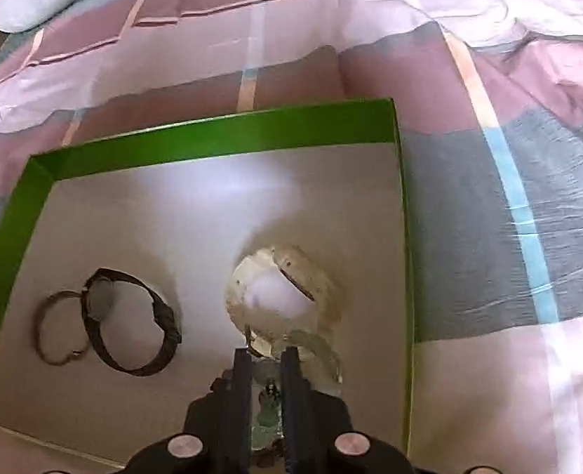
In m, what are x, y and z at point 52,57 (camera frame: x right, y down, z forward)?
(-0.366, -0.282, 0.555)

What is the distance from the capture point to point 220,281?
281mm

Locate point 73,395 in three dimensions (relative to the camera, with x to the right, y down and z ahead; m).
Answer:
(-0.150, 0.109, 0.257)

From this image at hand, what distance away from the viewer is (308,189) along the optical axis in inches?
11.87

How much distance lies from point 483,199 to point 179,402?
0.23 metres

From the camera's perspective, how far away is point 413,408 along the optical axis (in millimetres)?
213

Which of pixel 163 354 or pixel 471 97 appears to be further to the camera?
pixel 471 97

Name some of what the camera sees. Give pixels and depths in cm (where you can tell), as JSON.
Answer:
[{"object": "clear crystal bracelet", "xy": [269, 413]}, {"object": "green-walled tray", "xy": [23, 209], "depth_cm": 28.8}, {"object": "black watch", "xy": [135, 328], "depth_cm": 27.6}, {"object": "thin dark bangle", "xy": [51, 328]}]

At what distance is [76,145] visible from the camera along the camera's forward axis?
28.6cm

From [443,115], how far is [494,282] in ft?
0.47

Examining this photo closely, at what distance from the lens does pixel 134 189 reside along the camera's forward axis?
1.064 ft

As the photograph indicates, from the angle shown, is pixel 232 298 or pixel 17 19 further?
pixel 17 19

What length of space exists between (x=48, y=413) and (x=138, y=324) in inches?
3.83

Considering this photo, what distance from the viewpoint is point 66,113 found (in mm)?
448

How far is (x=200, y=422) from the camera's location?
8.4 cm

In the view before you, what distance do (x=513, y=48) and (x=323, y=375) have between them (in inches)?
13.89

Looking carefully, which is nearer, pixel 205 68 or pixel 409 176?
pixel 409 176

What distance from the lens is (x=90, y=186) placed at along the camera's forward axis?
32.5cm
